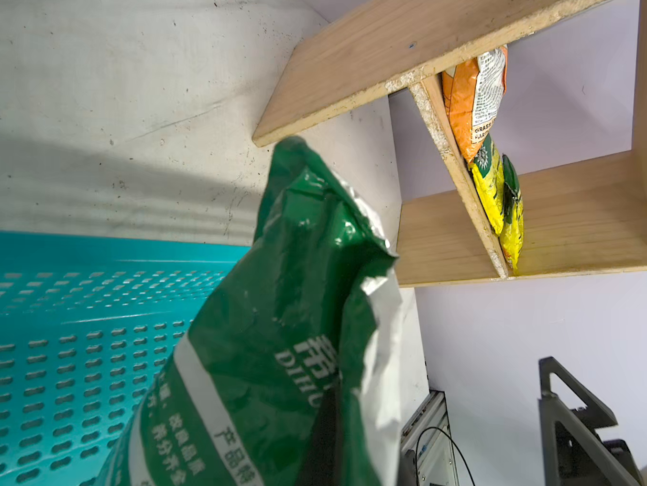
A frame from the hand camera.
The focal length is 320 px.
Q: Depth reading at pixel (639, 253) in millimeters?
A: 403 millimeters
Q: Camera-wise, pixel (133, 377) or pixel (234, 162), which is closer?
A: pixel (133, 377)
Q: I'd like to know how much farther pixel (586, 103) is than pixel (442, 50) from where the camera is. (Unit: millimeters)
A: 303 millimeters
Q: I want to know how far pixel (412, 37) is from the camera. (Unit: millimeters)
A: 292 millimeters
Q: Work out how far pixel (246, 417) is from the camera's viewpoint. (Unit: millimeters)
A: 99 millimeters
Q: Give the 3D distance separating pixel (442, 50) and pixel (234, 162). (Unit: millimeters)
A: 244 millimeters
